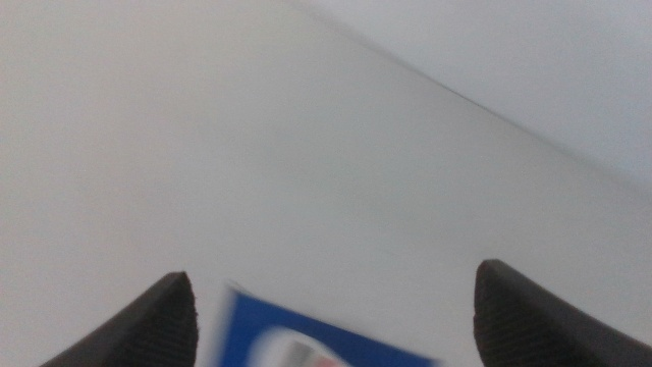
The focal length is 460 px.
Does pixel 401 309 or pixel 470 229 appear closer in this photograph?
pixel 401 309

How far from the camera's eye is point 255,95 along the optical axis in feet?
1.549

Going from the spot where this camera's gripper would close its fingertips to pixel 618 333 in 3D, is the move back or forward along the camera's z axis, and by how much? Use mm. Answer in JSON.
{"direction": "back", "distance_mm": 37}

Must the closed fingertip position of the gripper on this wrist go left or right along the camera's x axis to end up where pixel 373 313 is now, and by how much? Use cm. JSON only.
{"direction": "right", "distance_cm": 3.6}

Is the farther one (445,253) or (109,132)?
(445,253)

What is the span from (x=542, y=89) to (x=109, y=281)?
0.463 metres

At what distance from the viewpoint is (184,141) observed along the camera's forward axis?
1.442 feet

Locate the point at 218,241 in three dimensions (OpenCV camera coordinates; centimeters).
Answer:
(-10.2, 5.0, 41.7)

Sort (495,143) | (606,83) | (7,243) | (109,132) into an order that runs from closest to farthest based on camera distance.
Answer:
(7,243)
(109,132)
(606,83)
(495,143)

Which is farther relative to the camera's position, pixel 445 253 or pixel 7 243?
pixel 445 253

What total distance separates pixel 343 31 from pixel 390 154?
14.9cm

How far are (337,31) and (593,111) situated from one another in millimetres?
293

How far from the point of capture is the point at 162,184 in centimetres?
42.1

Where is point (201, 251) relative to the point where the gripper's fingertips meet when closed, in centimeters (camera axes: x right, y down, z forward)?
(-11.9, 3.0, 29.2)

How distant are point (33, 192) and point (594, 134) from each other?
1.899ft

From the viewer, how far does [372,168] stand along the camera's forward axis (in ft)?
1.567

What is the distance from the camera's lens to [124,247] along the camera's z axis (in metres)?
0.396

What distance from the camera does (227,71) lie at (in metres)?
0.473

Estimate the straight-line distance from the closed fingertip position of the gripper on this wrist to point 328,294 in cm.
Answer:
31.5

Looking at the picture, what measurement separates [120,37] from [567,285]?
52.3 centimetres

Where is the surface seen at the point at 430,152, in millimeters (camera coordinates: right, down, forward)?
(108, -36, 502)

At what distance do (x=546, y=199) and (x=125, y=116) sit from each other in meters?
0.450

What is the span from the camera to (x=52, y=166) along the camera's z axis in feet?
1.322

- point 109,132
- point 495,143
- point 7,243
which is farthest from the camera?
point 495,143

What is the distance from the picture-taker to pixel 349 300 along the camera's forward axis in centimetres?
42.8

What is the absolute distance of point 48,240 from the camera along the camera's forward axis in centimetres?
38.3

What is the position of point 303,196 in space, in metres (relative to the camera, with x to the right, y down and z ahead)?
(-0.027, 0.010, 0.450)
